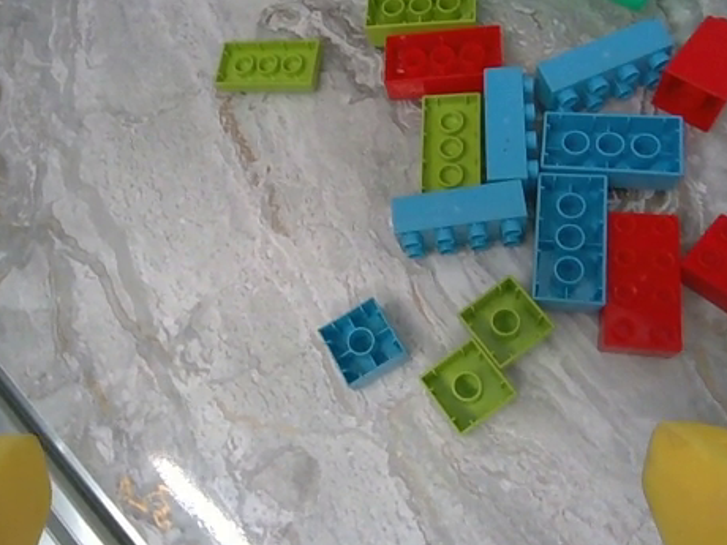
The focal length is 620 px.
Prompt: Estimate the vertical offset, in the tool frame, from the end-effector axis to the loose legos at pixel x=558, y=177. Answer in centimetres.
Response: Go 3.5 cm down.

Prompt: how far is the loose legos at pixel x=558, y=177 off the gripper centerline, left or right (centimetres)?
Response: Something like 10.7 cm right.

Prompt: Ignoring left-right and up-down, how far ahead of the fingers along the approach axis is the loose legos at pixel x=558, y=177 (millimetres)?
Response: About 211 mm, forward only.

